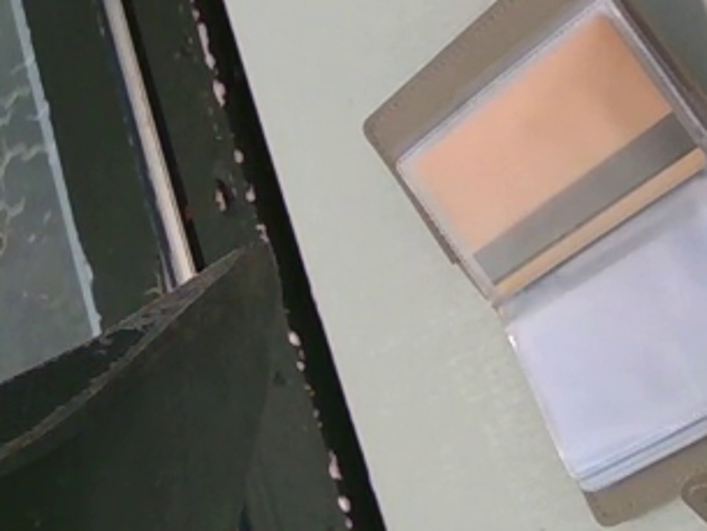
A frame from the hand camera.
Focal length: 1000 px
<question>So how far away from us is pixel <144, 179> in this picture?
[1] 72.4 cm [2] 111.1 cm [3] 47.2 cm</question>
<answer>[3] 47.2 cm</answer>
<question>So how far away from us is pixel <290, 200> in this picture?
[1] 173.2 cm [2] 41.4 cm [3] 84.7 cm</question>
<answer>[2] 41.4 cm</answer>
<question>So how far away from us is pixel <631, 207> in this picture?
[1] 29.3 cm [2] 17.4 cm</question>
<answer>[1] 29.3 cm</answer>
<question>So how far away from us is pixel <453, 478> in this picture?
[1] 36.5 cm [2] 21.7 cm</question>
<answer>[1] 36.5 cm</answer>
<question>So how far away from us is pixel <45, 63> in this picture?
[1] 21.5 cm [2] 33.5 cm [3] 52.3 cm</question>
<answer>[3] 52.3 cm</answer>
